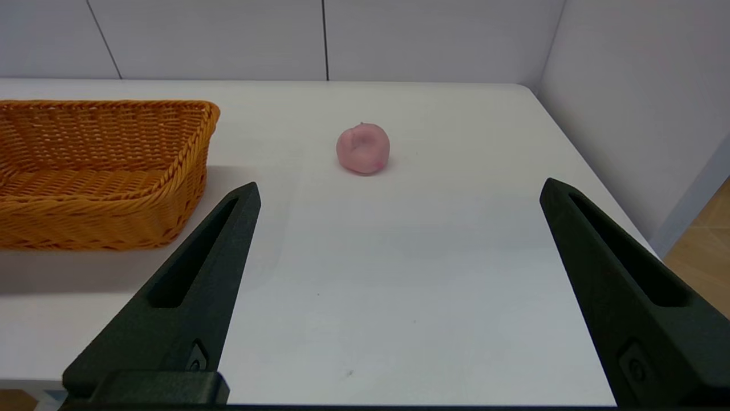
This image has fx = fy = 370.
The peach at <363, 148> is approximately 6.7 cm in width.
